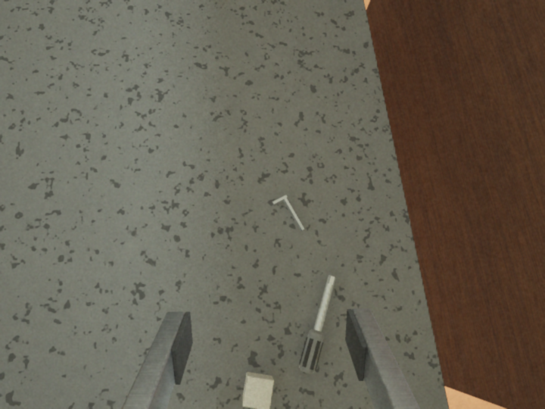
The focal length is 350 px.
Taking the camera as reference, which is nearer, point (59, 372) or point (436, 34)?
point (59, 372)

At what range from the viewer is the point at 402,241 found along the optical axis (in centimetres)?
44.4

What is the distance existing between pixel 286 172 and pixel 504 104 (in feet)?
1.865

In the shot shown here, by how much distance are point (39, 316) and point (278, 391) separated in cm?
27.1

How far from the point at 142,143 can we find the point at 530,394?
0.875m

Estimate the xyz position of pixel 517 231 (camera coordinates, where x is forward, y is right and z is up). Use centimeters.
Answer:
(72.1, 50.4, -5.5)

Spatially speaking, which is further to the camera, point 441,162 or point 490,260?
point 441,162

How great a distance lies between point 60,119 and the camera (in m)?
0.448

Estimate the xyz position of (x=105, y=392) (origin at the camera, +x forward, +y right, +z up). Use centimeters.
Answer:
(36.5, -17.4, -19.6)

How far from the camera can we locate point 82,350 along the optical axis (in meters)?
0.375

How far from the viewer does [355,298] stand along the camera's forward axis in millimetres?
417

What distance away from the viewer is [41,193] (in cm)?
41.9

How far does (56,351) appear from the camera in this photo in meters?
0.372

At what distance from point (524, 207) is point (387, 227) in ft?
1.434

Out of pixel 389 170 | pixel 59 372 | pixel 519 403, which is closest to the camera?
pixel 59 372

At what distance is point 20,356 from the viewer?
0.368 m

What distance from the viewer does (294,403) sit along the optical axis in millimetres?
379
